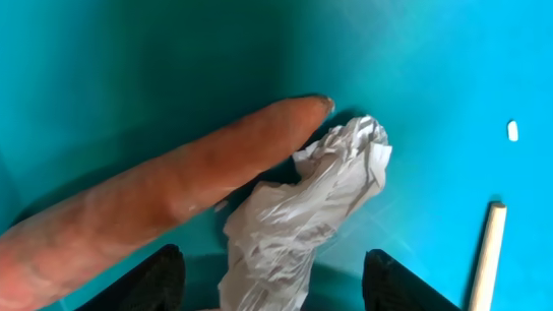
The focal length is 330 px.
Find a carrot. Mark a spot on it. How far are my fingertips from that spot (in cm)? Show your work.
Where the fingertips would meet: pixel (271, 262), depth ≈ 9.5 cm
Carrot: pixel (68, 242), depth ≈ 9.5 cm
Forward = object depth - fingertip depth = 9.5 - 9.5 = 0.0 cm
Right of the fingertips ≈ -5.9 cm
Down from the fingertips ≈ -0.5 cm
Distance = √(forward² + right² + down²) = √(0.0² + (-5.9)² + (-0.5)²) = 5.9 cm
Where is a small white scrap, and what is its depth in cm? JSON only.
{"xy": [513, 134], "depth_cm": 10.1}
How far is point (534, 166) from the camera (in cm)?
10.5
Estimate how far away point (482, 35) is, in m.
0.09
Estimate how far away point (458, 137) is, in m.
0.10
